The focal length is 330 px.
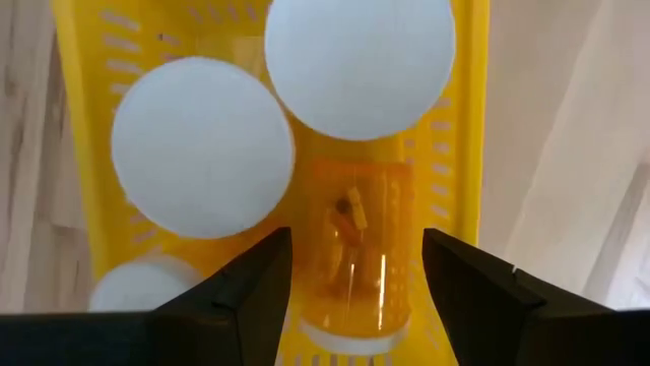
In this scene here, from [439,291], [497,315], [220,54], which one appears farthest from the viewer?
[220,54]

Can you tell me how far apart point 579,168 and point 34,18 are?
24.9 cm

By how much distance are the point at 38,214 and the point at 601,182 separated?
265 mm

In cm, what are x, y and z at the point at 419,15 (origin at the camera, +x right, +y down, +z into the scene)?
(2.1, -3.9, 7.6)

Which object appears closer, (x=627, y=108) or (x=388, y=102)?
(x=388, y=102)

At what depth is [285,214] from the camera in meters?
0.145

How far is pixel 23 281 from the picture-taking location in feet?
0.525

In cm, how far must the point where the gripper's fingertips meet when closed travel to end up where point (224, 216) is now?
4.8

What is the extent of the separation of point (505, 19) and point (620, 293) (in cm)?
14.2

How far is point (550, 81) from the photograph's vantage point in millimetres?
144

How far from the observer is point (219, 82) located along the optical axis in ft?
0.249

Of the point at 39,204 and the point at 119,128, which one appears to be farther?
the point at 39,204

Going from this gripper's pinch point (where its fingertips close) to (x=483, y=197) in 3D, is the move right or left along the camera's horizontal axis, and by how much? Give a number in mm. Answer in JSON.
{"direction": "right", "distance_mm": 61}

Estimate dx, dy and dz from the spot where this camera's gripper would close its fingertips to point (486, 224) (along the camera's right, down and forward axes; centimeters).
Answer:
(6.3, 0.0, 4.6)

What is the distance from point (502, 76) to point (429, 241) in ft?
0.295

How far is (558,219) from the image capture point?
154 millimetres

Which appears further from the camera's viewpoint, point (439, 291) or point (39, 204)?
point (39, 204)

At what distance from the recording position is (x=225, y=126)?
7.7 centimetres

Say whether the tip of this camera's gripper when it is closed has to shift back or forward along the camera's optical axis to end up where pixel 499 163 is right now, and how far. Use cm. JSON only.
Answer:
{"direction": "forward", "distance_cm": 4.1}

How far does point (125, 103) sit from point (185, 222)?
0.101ft

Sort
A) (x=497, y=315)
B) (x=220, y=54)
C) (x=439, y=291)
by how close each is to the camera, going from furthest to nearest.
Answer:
(x=220, y=54)
(x=439, y=291)
(x=497, y=315)

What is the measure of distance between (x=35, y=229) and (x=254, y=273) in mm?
149

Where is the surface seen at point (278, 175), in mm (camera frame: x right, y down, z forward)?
(-13, -2, 80)

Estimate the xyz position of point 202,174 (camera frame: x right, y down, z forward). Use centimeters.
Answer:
(-3.1, -0.2, 7.9)

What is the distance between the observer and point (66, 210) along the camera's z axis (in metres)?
0.154

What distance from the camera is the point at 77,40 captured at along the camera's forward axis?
90mm

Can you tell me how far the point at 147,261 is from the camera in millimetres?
84
